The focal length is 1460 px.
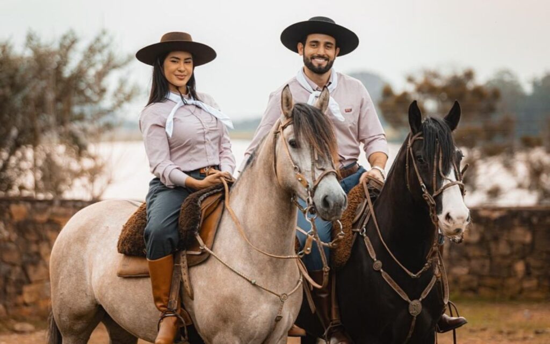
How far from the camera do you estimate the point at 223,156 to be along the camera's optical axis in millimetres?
11195

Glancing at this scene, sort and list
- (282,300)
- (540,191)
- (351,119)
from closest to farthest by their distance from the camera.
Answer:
1. (282,300)
2. (351,119)
3. (540,191)

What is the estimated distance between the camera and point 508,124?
38094 mm

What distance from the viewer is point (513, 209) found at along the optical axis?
23.1 meters

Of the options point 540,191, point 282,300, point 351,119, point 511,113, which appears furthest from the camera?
point 511,113

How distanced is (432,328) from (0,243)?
11.2 m

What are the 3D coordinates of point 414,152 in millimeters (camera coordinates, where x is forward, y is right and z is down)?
(10000, 958, -131)

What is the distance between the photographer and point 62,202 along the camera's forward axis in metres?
21.3

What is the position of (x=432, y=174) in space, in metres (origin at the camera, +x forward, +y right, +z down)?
(9.53, 1.03, 0.02)

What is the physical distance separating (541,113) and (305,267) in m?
28.1

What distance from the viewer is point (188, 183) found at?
10273 mm

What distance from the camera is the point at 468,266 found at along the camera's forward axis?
23266 mm

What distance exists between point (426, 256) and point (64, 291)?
10.2ft

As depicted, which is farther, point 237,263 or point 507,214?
point 507,214

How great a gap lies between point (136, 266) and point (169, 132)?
1028 mm

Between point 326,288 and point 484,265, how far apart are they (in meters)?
12.5

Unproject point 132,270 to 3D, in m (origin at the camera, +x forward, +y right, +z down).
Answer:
(10.63, -1.04, 0.72)

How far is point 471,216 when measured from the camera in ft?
77.0

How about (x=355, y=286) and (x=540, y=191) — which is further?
(x=540, y=191)

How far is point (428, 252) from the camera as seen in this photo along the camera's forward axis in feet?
34.5

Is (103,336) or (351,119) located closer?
(351,119)

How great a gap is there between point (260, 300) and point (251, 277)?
18 centimetres

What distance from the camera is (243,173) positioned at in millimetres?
9937
